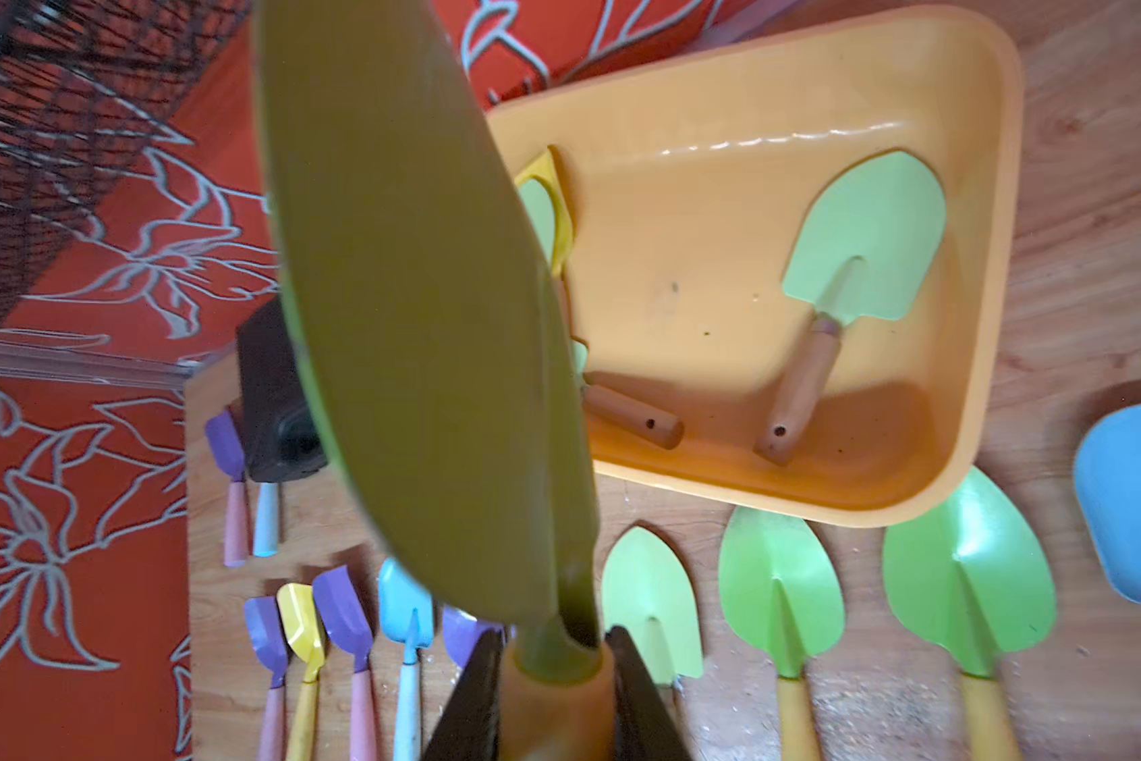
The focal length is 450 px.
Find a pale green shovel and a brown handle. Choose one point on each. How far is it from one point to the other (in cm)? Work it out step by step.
Pale green shovel: pixel (782, 597), depth ≈ 29.4 cm
Brown handle: pixel (809, 366), depth ≈ 27.9 cm
Offset in the image plane ≈ 13.9 cm
Depth offset = 29.4 - 27.9 = 1.5 cm
Straight-line distance = √(offset in the image plane² + depth offset²) = √(13.9² + 1.5²) = 14.0 cm
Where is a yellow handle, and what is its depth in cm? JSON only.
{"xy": [800, 747], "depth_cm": 26.8}
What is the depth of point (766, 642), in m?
0.297
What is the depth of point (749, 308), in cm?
32.0
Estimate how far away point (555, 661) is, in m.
0.075
